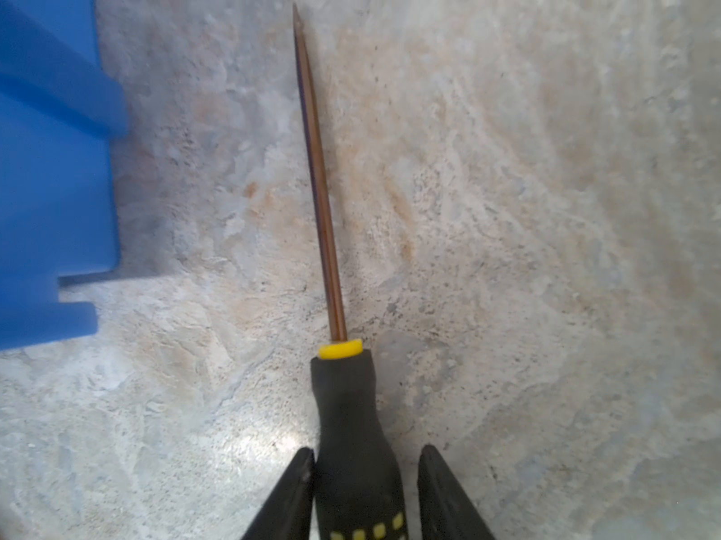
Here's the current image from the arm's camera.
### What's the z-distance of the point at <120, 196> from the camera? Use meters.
Depth: 0.109 m.

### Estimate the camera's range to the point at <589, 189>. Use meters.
Its depth is about 0.090 m.

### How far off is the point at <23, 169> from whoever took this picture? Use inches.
Roughly 3.1 in from the viewpoint.

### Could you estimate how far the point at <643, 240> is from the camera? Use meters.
Looks like 0.089 m.

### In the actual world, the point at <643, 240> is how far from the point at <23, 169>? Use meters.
I'd say 0.170 m.

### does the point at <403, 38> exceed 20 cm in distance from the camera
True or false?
False

